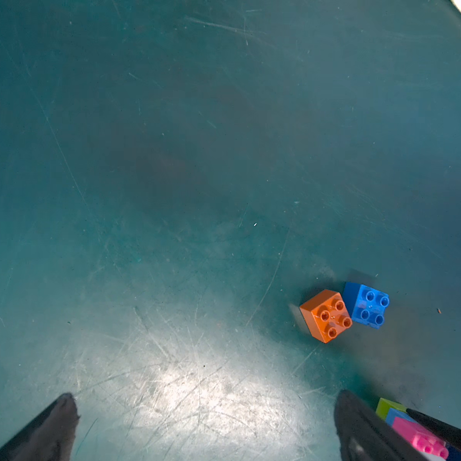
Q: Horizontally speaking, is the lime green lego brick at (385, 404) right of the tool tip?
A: Yep
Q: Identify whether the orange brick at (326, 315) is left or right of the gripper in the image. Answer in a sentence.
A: With respect to the fingers, the orange brick at (326, 315) is located on the right.
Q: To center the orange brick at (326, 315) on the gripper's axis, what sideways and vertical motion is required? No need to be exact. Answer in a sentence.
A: To line the gripper up with the orange brick at (326, 315) in its own frame, it should move 10 centimeters to the right and 6 centimeters down.
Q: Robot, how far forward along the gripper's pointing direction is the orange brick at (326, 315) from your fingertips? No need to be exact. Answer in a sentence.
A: The orange brick at (326, 315) lies ahead of the gripper tips, along the gripper axis, by 11 centimeters.
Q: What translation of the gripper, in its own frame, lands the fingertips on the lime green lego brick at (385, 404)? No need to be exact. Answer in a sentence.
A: Using the gripper's own axes, the move from the fingertips to the lime green lego brick at (385, 404) is 17 centimeters to the right, 15 centimeters down and 9 centimeters forward.
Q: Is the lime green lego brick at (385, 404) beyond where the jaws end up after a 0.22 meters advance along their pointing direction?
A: Nope
